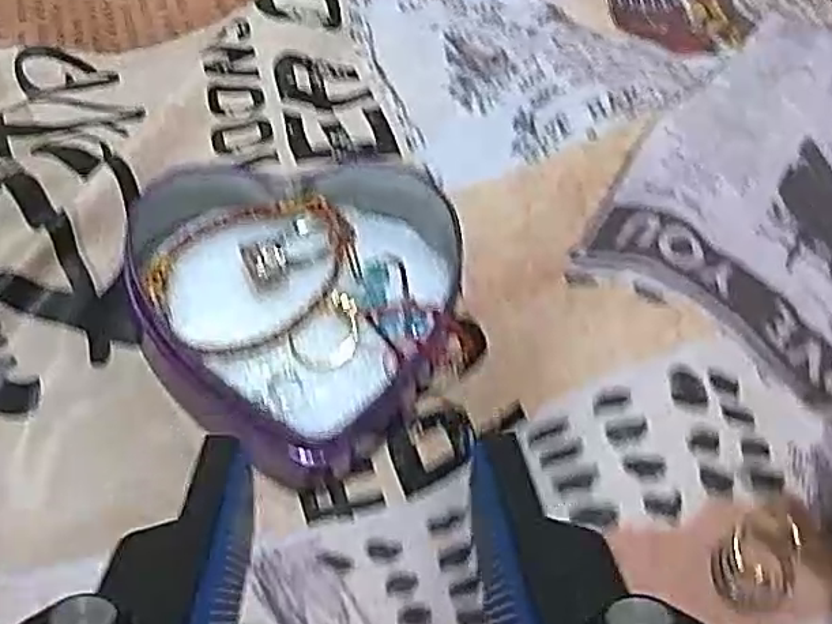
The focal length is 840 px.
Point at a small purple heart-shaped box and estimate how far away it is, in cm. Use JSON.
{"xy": [373, 187], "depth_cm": 26.8}
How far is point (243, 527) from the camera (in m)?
0.110
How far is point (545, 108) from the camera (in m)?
0.322
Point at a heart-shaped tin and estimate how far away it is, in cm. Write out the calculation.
Pixel: (222, 266)
Opposite edges: (139, 329), (451, 321)
Apparent size = √((451 − 139)² + (329 − 321)²) = 312 px
Real size ≈ 8.8 cm
Distance from the camera = focal length × real size / apparent size = 840 × 8.8 / 312 = 23.7 cm
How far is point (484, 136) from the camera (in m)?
0.322
